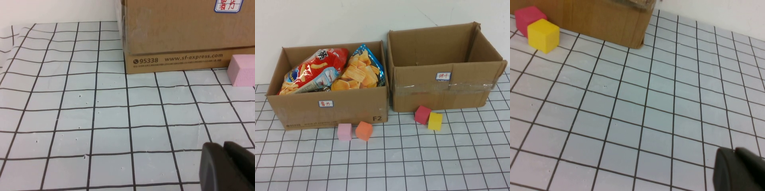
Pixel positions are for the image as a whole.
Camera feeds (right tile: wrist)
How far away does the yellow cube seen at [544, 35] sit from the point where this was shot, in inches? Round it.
approx. 14in
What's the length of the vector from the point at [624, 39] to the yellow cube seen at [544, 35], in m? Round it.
approx. 0.14m
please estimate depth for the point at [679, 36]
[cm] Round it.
approx. 53cm
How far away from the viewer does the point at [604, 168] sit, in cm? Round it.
approx. 30cm
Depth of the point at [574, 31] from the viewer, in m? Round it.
approx. 0.44m
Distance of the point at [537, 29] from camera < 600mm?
yep
